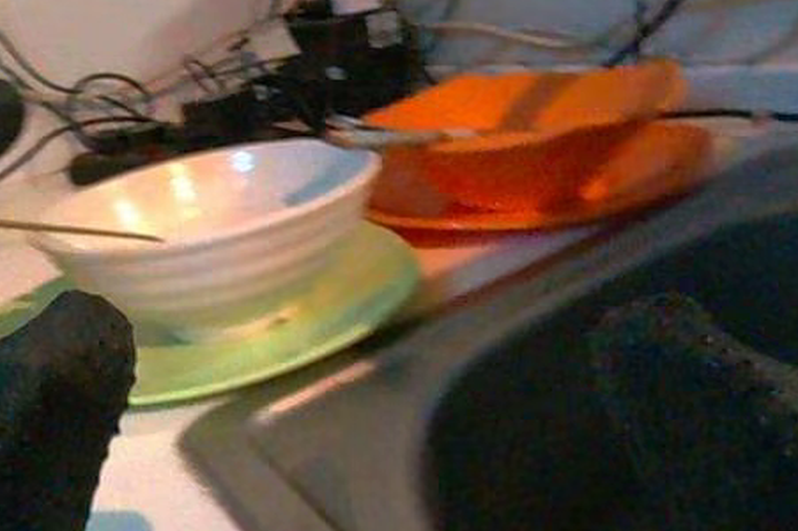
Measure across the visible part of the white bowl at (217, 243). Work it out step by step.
Real size ≈ 12.4 cm
Edges: (65, 271), (359, 219)
Size in pixels = √((359 - 65)² + (271 - 219)²) = 299 px
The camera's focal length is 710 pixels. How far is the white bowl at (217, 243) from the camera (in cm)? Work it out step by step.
Distance from the camera = focal length × real size / size in pixels = 710 × 12.4 / 299 = 29.4 cm
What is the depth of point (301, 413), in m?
0.267
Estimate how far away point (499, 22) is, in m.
0.664
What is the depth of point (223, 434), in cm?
26.2
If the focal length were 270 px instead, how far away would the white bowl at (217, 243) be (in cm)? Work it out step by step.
Distance from the camera = focal length × real size / size in pixels = 270 × 12.4 / 299 = 11.2 cm
